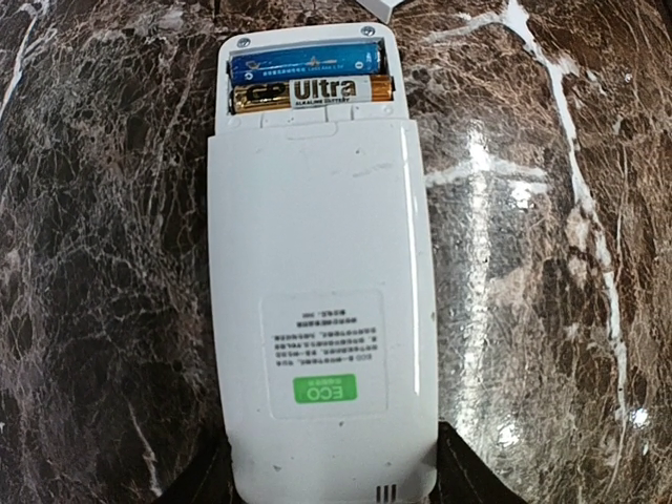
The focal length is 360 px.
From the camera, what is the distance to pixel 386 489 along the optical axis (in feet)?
0.259

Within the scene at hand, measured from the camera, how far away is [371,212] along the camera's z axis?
0.273 feet

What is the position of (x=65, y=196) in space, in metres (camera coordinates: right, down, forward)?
(-0.092, -0.020, 0.103)

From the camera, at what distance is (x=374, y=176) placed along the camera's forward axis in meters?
0.084

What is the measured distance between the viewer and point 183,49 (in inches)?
4.19

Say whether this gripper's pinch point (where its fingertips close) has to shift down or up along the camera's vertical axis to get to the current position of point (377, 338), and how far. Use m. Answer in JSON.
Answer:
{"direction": "up", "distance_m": 0.034}

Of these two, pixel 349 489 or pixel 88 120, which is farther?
pixel 88 120

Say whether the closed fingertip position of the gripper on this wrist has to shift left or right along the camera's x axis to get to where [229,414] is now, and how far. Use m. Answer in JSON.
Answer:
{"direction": "left", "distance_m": 0.027}

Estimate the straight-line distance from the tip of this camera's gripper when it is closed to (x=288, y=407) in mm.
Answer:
24

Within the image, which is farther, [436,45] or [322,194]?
[436,45]

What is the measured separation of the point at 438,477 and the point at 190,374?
77 mm

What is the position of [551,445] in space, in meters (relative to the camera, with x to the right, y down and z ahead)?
(0.078, 0.067, 0.096)

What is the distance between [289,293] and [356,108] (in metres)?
0.049

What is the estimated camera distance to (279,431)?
3.16 inches

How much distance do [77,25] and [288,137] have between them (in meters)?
0.125

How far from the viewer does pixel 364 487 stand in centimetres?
7.9

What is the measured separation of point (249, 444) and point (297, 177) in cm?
6.7

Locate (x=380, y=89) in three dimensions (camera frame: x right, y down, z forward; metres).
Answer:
(0.014, -0.043, 0.088)

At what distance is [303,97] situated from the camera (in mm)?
89

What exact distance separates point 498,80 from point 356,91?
0.185ft

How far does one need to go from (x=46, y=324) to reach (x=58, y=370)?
1.7cm

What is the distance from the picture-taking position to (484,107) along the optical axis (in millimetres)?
104

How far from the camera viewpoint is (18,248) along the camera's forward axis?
102mm

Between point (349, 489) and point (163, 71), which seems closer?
point (349, 489)

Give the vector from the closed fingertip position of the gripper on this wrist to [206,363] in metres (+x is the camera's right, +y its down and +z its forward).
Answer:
(-0.038, -0.022, 0.006)
